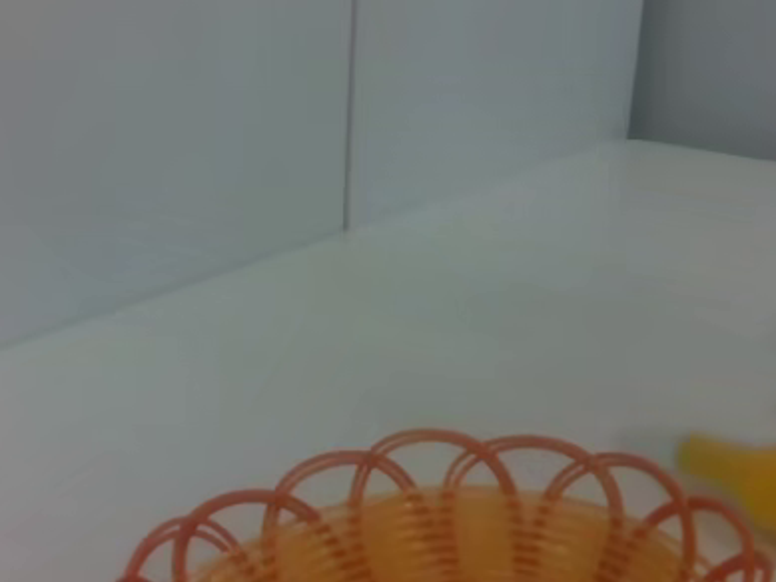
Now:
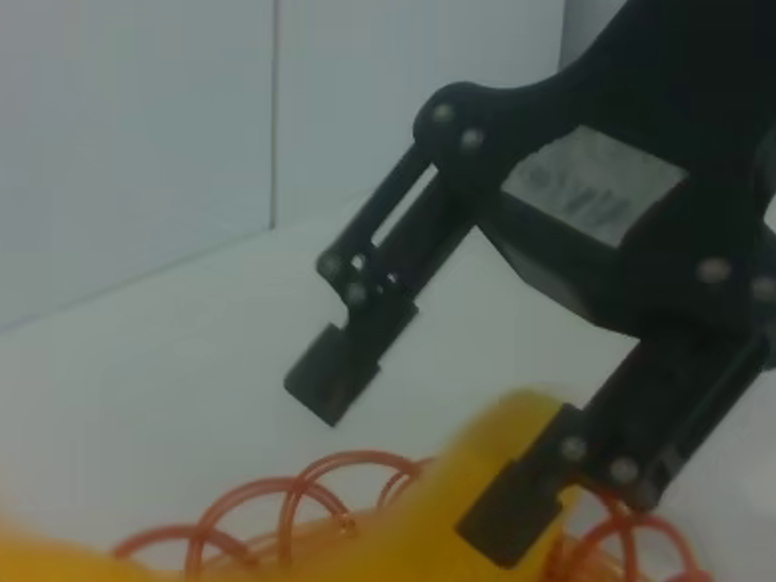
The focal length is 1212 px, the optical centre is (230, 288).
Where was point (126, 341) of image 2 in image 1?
[202, 331]
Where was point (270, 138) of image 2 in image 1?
[343, 140]
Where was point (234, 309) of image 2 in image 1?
[306, 304]
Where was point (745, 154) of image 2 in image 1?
moved
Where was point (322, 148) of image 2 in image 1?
[394, 151]
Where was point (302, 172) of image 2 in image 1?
[374, 174]
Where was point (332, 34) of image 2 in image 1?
[406, 40]
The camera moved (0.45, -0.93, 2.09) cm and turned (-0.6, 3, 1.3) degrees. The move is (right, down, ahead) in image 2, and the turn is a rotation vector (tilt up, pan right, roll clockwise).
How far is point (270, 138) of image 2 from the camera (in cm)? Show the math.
In image 1: (343, 140)
Lens distortion: small
With the camera's turn undone = (343, 140) rotated by (0.6, -3, -1.3) degrees = (276, 126)
Shift in y = 126 - 138 = -12 px
Pixels from centre = 126 - 288 = -162 px
Depth = (focal length · move down - pixels from centre · move ahead) / shift = (1212 · (-0.93) - (-162) · 2.09) / (-12) = (-1127.16 - (-338.58)) / (-12) = -788.58 / (-12) = 65.7 cm
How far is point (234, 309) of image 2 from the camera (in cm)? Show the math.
In image 1: (306, 304)
Lens distortion: small
With the camera's turn undone = (306, 304) rotated by (0.6, -3, -1.3) degrees = (243, 290)
Shift in y = 290 - 309 = -19 px
Pixels from centre = 290 - 288 = 2 px
Depth = (focal length · move down - pixels from centre · move ahead) / shift = (1212 · (-0.93) - 2 · 2.09) / (-19) = (-1127.16 - 4.18) / (-19) = -1131.34 / (-19) = 59.5 cm
